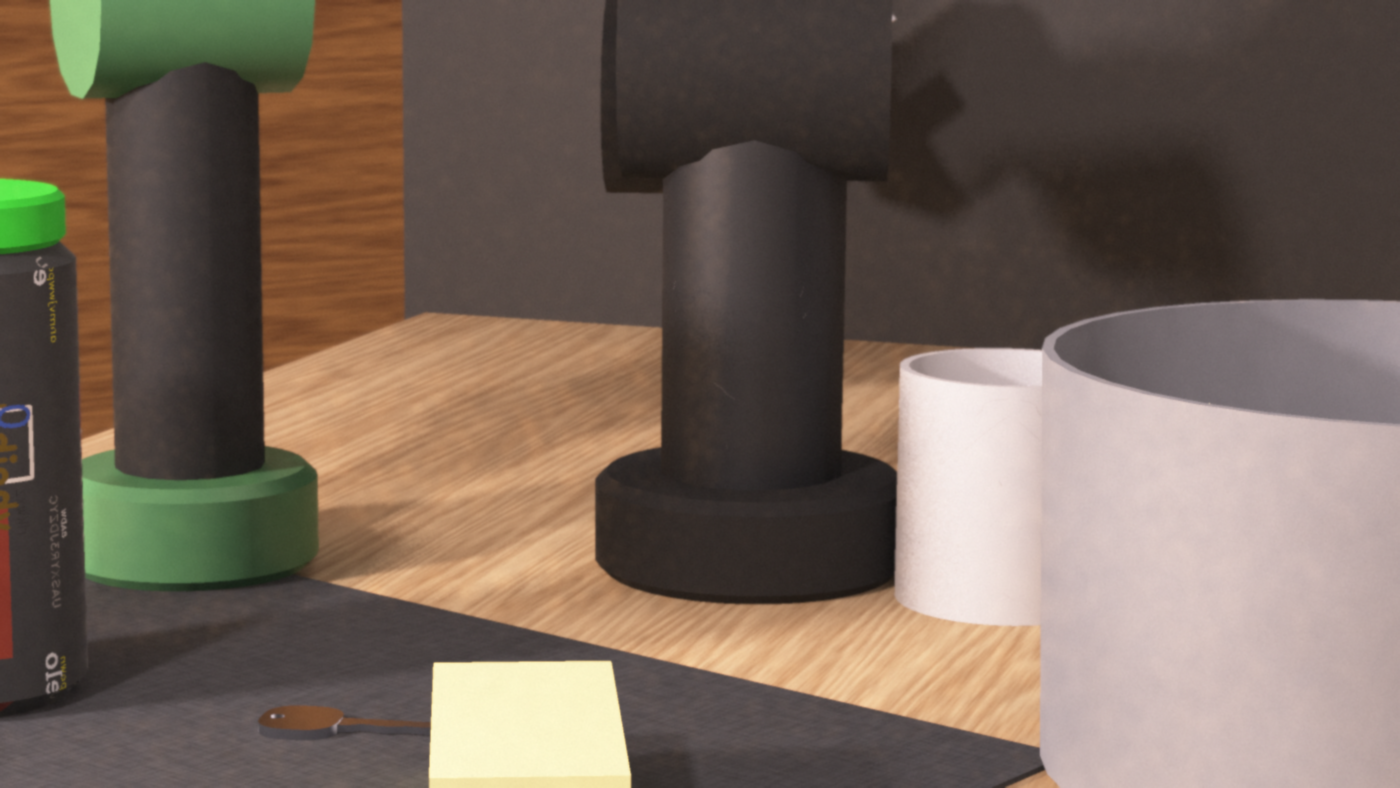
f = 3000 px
### Compute the norm of the vector from the block at (526, 726) to the key at (327, 723).
Around 113mm

### Depth-wise, which is further back, the surface at (874, 559) or the key at (327, 723)?
The surface at (874, 559)

### What's the camera's distance to the block at (526, 726)?
Around 753mm

### Distance of the surface at (25, 365) from the lens?
Around 843mm

### Distance of the surface at (1162, 189) from the lens?
Around 1458mm

